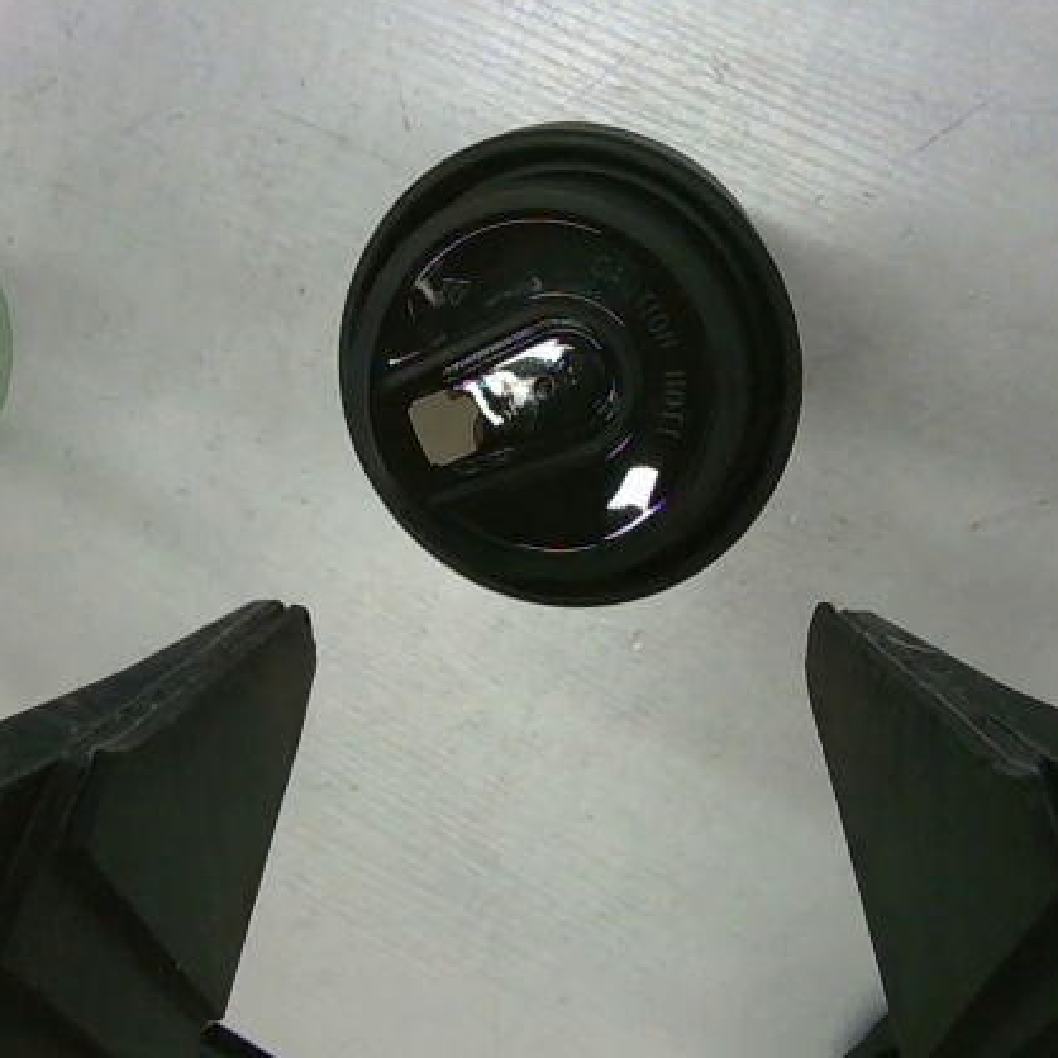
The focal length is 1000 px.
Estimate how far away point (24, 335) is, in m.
0.327
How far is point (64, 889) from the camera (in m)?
0.077
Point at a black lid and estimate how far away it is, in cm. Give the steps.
Position in the image: (573, 350)
Edge pixels: (455, 156), (682, 577)
Span in pixels = sqrt((682 - 455)**2 + (577 - 156)**2) = 478 px
Actual span ~ 8.6 cm
Depth = focal length * actual span / span in pixels = 1000 * 8.6 / 478 = 18.0 cm
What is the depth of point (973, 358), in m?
0.256
